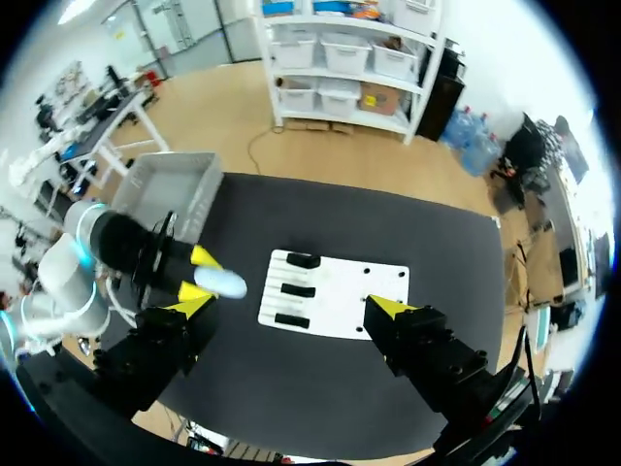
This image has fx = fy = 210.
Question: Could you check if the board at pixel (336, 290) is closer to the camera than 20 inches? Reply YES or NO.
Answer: YES

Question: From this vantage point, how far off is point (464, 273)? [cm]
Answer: 37.3 centimeters

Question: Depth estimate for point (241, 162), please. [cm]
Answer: 154.8 centimeters

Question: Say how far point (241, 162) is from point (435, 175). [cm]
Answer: 158.9 centimeters

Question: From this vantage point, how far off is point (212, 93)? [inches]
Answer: 83.6 inches

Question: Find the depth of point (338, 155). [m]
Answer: 1.493 meters

